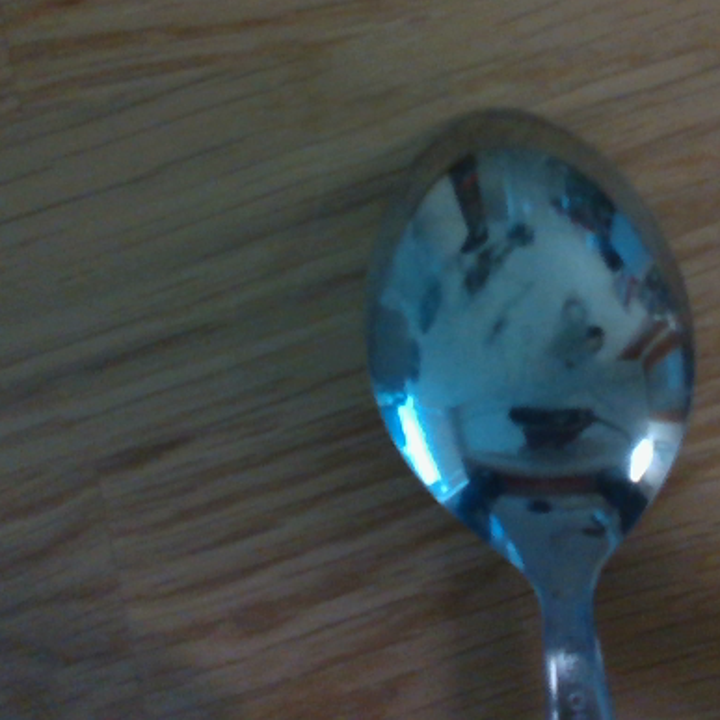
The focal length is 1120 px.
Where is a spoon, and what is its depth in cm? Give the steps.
Pixel: (529, 320)
Edge pixels: (384, 414), (687, 414)
Size in pixels = 687 - 384 = 303 px
Real size ~ 3.5 cm
Distance = focal length * real size / size in pixels = 1120 * 3.5 / 303 = 12.9 cm
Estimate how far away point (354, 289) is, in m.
0.147
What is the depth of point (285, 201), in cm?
14.8
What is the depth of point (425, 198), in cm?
13.4
